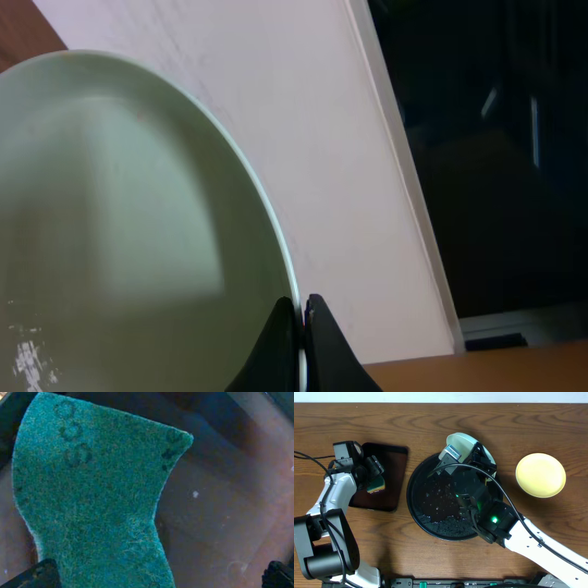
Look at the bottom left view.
### how do i move the hand so it points straight at the teal sponge located at x=93, y=502, left/right and up/down
Give it in centimeters.
2.7 centimetres to the left, 1.5 centimetres up

### Along the gripper's forward direction, how far do the fingertips have left to the teal sponge located at x=93, y=502, in centimeters?
2.5 centimetres

